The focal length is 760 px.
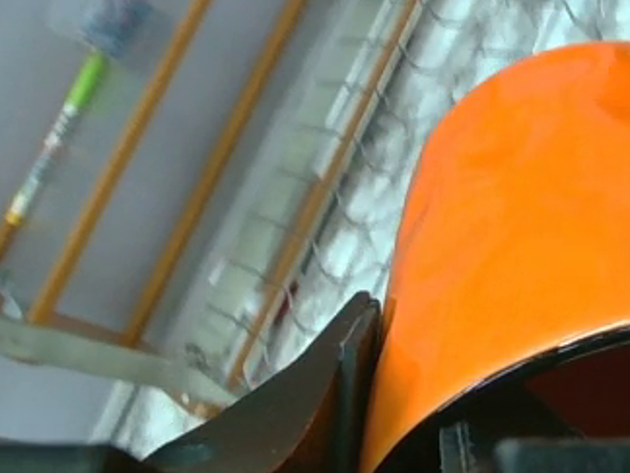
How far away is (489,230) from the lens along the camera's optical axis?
0.314 feet

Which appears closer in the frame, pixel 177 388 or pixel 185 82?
pixel 177 388

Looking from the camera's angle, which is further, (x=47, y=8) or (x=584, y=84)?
(x=47, y=8)

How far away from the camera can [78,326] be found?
0.661m

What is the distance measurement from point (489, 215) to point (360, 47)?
49.8 cm

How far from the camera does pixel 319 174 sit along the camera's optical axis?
58.5cm

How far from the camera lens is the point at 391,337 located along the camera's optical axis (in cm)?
10.2

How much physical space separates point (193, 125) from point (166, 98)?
3.5 centimetres

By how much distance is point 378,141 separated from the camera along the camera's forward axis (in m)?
0.598

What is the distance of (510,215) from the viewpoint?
0.312ft

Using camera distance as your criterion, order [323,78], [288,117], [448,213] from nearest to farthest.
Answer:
[448,213] → [323,78] → [288,117]

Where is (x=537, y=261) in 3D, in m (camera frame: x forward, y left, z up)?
(0.085, -0.025, -0.003)

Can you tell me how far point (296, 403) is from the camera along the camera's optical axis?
0.091 meters

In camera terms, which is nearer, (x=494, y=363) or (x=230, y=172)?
(x=494, y=363)

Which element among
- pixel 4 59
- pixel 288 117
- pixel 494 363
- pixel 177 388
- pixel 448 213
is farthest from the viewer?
pixel 288 117

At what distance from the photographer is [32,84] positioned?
24.56 inches

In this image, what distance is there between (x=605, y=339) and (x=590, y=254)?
1.2 cm

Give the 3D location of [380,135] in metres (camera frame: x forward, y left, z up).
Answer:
(0.598, -0.052, 0.079)

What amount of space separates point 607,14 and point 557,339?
0.462 m

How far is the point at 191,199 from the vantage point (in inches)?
28.60

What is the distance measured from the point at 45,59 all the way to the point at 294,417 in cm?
59.7

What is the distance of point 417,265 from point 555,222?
0.023 meters

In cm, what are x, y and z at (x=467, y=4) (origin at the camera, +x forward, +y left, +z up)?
(58.0, -11.9, 18.1)
